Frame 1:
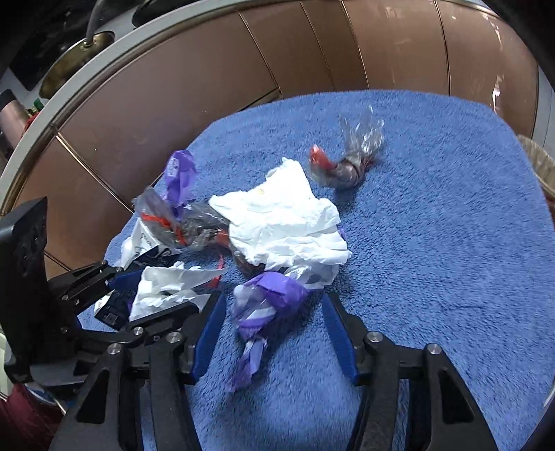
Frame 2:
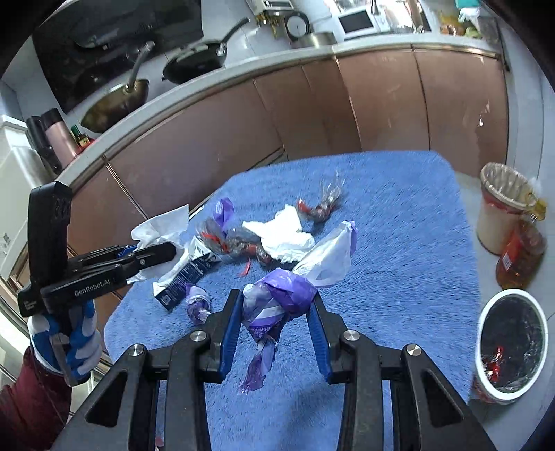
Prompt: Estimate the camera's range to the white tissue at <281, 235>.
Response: The white tissue at <281, 235> sits about 11.2 inches away.

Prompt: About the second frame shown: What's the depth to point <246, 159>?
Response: 28.1 inches, roughly.

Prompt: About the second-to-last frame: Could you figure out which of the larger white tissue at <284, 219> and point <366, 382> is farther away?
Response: The larger white tissue at <284, 219> is the more distant one.

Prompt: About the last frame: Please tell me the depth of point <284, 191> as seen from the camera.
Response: Around 17.1 inches.

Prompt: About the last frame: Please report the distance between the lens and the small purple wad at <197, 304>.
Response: That's 10.5 inches.

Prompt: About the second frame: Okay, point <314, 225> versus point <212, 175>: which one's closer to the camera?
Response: I'd say point <314, 225>.

